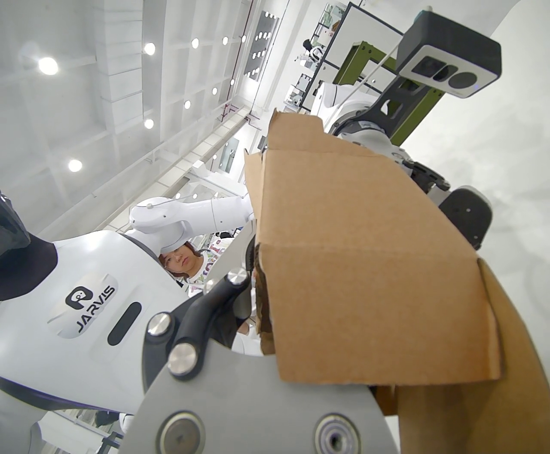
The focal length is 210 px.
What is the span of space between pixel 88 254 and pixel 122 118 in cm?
510.1

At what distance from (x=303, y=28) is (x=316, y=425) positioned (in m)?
7.26

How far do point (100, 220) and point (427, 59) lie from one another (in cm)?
568.0

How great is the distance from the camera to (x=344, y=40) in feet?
3.86

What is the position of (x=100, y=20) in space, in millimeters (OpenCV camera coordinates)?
(-2783, -3188, 2941)

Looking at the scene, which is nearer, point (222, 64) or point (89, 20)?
point (89, 20)

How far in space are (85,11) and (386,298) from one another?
504.7cm

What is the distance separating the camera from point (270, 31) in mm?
5682

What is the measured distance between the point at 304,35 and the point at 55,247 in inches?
274.72

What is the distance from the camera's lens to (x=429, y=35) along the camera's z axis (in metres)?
0.12

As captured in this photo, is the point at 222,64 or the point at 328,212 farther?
the point at 222,64

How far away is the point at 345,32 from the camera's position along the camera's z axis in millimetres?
1157

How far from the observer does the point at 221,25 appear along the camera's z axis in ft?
16.89

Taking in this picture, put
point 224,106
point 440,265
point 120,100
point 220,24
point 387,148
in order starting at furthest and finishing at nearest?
point 224,106, point 220,24, point 120,100, point 387,148, point 440,265

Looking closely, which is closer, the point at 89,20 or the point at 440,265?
the point at 440,265

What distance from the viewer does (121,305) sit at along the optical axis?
1.028 ft

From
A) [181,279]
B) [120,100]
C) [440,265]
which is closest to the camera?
[440,265]

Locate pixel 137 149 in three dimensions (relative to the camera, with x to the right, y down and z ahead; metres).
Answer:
(-3.138, -1.576, 4.697)

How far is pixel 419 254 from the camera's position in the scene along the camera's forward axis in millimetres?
66

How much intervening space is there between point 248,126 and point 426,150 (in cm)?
682.4

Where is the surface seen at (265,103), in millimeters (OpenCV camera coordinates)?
(-199, -3649, 6515)

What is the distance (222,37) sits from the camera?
541.2cm

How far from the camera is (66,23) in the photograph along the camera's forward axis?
2.57 m
